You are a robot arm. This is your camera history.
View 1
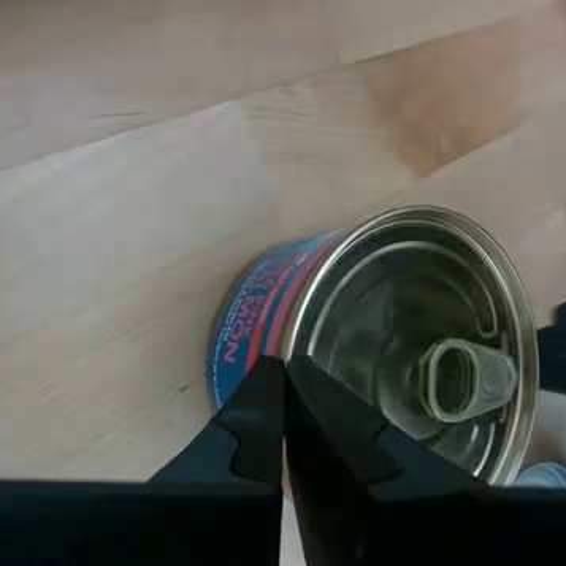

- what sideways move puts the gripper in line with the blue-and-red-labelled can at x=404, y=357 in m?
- 0.035 metres to the right.
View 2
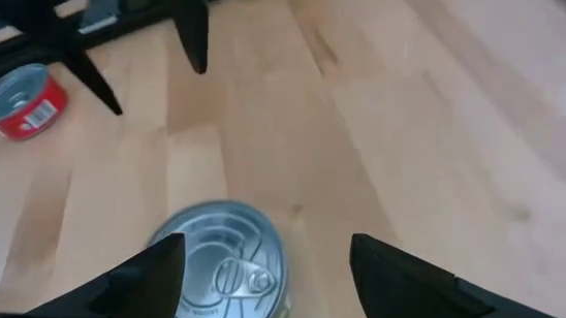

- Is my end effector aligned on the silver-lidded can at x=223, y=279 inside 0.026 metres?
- No.
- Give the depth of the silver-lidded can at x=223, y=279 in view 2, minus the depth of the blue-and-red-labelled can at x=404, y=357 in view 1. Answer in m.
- 0.047 metres.
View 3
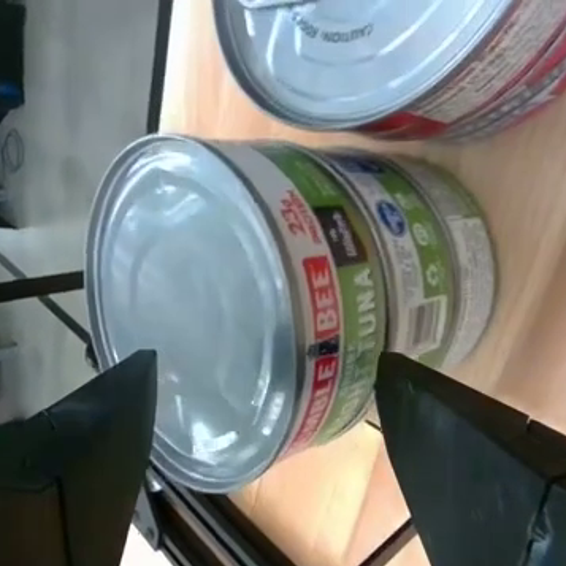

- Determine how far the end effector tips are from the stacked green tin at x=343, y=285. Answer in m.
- 0.025 metres.
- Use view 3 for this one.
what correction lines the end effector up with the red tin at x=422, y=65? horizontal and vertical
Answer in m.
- 0.030 metres to the right / 0.063 metres up.
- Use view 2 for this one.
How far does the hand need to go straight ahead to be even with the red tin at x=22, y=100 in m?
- 0.253 metres.
